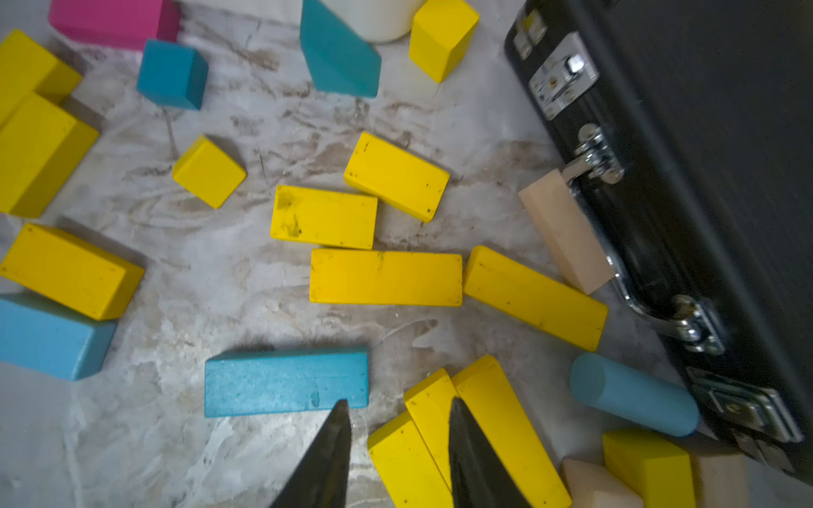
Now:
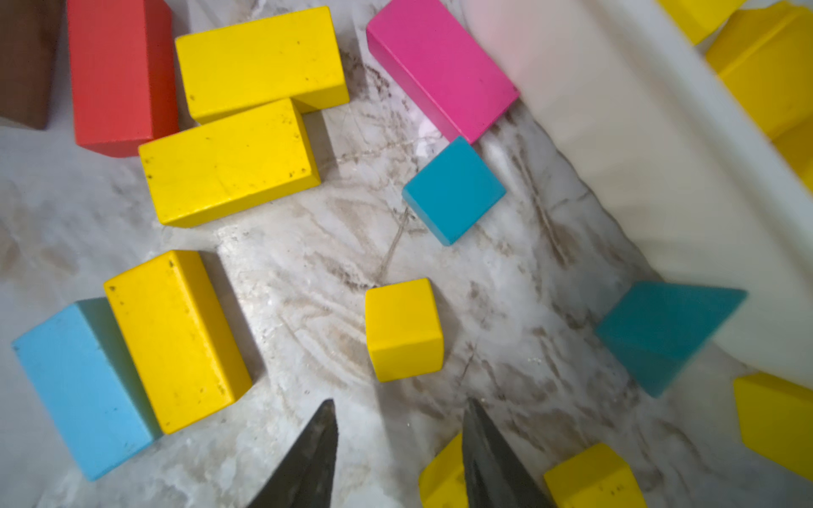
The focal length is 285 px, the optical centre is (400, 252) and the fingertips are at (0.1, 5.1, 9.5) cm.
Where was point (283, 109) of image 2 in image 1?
[33, 99]
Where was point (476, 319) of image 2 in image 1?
[247, 134]
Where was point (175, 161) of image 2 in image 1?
out of view
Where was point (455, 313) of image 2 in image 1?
[233, 140]
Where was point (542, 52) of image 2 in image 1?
out of view
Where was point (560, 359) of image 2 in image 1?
[310, 118]
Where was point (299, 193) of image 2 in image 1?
[92, 148]
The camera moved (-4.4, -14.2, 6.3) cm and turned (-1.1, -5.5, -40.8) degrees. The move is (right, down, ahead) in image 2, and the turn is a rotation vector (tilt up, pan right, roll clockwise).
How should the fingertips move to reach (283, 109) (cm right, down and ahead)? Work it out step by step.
In image 1: (33, 99)
Lens distortion: small
Corrected for the turn = (33, 99) rotated by (1.1, 5.5, 40.8) degrees = (261, -75)
Parallax in y = -75 - 109 = -184 px
Pixels from centre = -75 - 252 = -327 px
Depth = (focal length * move down - pixels from centre * move ahead) / parallax = (285 * (-14.2) - (-327) * 6.3) / (-184) = (-4047 - (-2060.1)) / (-184) = -1986.9 / (-184) = 10.8 cm
Right of the camera ~ -4.4 cm
Down from the camera ~ -5.1 cm
From the fingertips = (right, down, depth) - fingertips = (-4.4, -5.1, 10.8) - (0.1, 5.1, 9.5) = (-4.5, -10.2, 1.3) cm
Between the fingers? no
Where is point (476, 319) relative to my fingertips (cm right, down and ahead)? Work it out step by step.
In image 1: (247, 134)
Lens distortion: small
Corrected for the turn = (247, 134) rotated by (1.1, 5.5, 40.8) degrees = (389, 70)
Parallax in y = 70 - 319 = -249 px
Pixels from centre = 70 - 252 = -182 px
Depth = (focal length * move down - pixels from centre * move ahead) / parallax = (285 * (-14.2) - (-182) * 6.3) / (-249) = (-4047 - (-1146.6)) / (-249) = -2900.4 / (-249) = 11.6 cm
Right of the camera ~ 3.1 cm
Down from the camera ~ 2.5 cm
From the fingertips = (right, down, depth) - fingertips = (3.1, 2.5, 11.6) - (0.1, 5.1, 9.5) = (3.0, -2.6, 2.1) cm
Between the fingers? no
